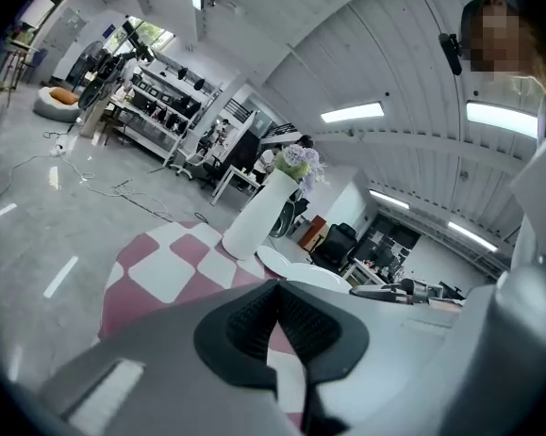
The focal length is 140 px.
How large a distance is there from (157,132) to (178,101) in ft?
3.645

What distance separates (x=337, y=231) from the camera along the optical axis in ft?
7.198

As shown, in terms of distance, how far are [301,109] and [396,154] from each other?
2.399 metres

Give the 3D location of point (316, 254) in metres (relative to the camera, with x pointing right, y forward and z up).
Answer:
(0.652, 2.066, -0.560)

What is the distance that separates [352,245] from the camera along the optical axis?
2.120 m

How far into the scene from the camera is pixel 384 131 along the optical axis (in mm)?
1855

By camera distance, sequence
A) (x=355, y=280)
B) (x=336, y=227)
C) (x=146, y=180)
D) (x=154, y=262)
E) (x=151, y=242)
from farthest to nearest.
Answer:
(x=336, y=227)
(x=355, y=280)
(x=146, y=180)
(x=151, y=242)
(x=154, y=262)

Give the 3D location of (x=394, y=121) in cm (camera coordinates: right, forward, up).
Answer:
(186.8, 149.4, 148.4)

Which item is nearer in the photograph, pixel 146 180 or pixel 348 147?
pixel 146 180

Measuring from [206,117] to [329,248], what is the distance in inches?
137.71

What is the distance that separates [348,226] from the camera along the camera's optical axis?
86.67 inches

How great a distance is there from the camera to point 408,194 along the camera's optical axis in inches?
108.57

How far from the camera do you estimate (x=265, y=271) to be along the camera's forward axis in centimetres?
36.5

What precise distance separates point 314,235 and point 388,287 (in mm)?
3556

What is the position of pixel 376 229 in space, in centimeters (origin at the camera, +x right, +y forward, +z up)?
(378.2, 450.9, -44.1)

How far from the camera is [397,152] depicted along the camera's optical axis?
2.018 meters

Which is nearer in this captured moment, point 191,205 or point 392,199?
point 191,205

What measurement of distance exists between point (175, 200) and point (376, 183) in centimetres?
483.4

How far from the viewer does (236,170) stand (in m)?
2.272

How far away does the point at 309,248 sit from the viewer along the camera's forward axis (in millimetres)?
3747

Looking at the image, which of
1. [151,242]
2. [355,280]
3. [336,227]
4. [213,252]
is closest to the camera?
[151,242]

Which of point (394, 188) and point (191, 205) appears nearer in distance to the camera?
point (191, 205)

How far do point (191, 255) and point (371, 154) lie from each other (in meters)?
3.775
